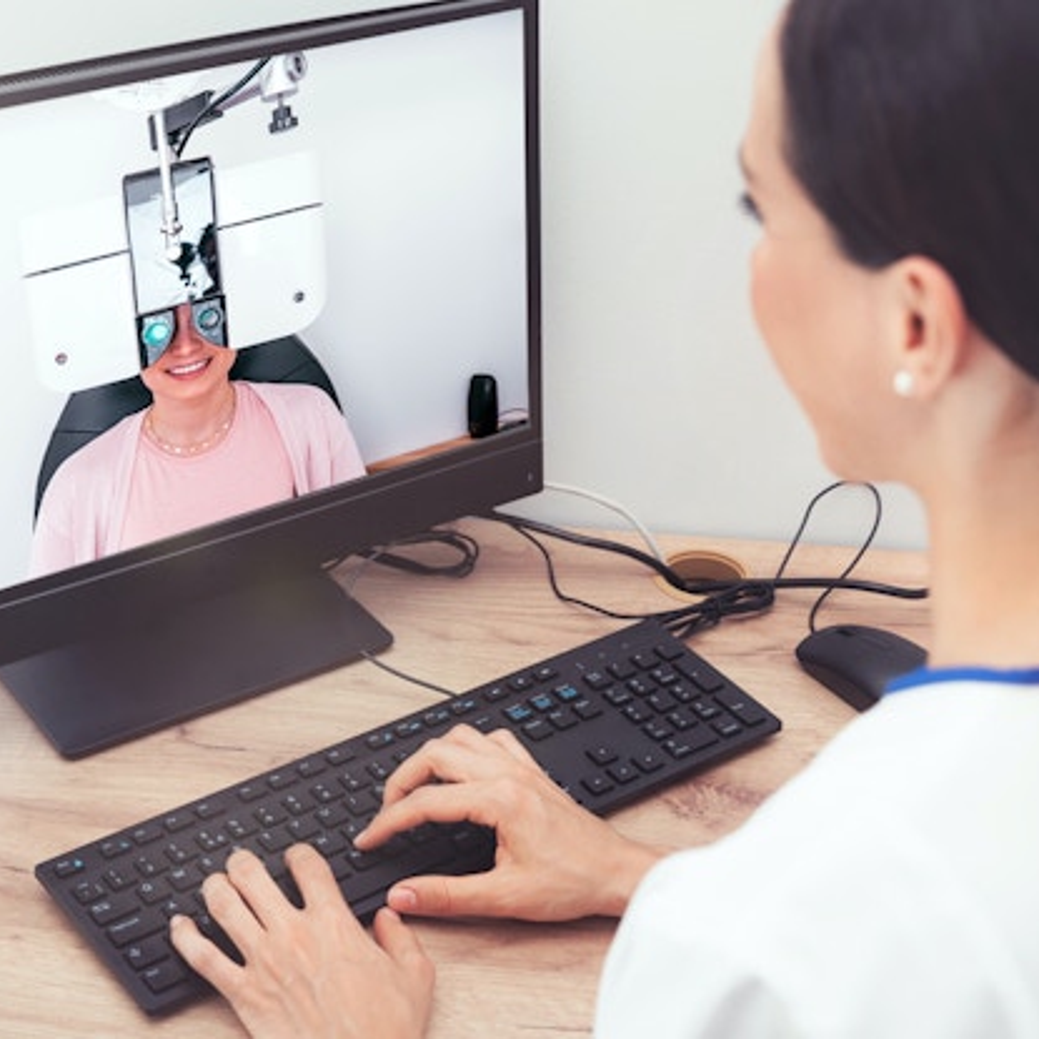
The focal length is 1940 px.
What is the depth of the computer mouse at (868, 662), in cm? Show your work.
Endpoints: (795, 649), (925, 659)
Physical size ~ 9.1 cm
Apparent size = sqrt((925 - 795)**2 + (659 - 649)**2) = 130 px
Distance = focal length * physical size / apparent size = 1940 * 9.1 / 130 = 135.8 cm
